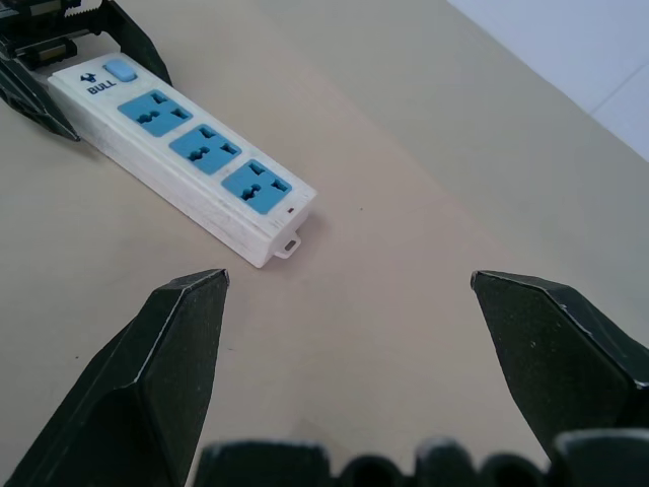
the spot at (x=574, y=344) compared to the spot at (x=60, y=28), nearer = The spot at (x=574, y=344)
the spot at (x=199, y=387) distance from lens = 8.0 cm
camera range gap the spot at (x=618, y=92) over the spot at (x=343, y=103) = 14.1 cm
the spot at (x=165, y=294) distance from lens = 7.4 cm
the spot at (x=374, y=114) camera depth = 39.7 cm
